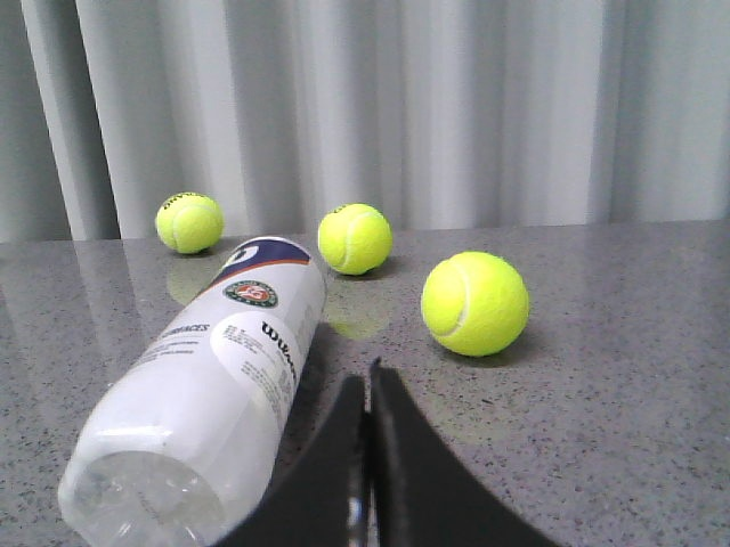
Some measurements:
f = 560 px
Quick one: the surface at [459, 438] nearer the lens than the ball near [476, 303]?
Yes.
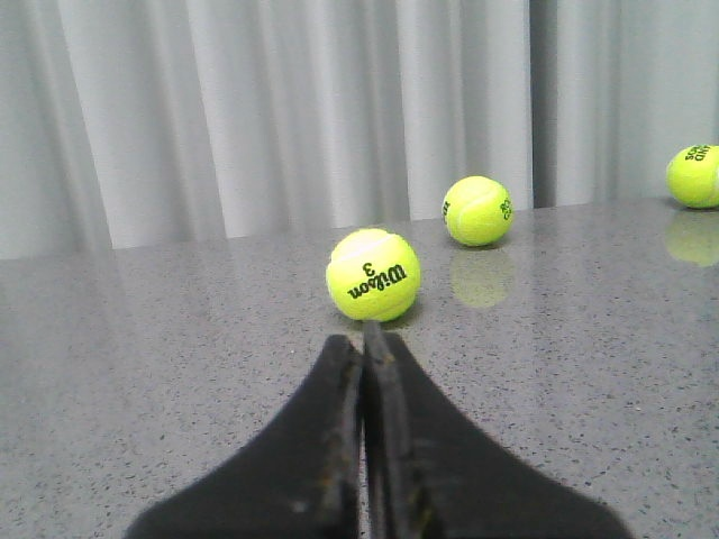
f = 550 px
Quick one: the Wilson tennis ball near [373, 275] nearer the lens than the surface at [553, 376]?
No.
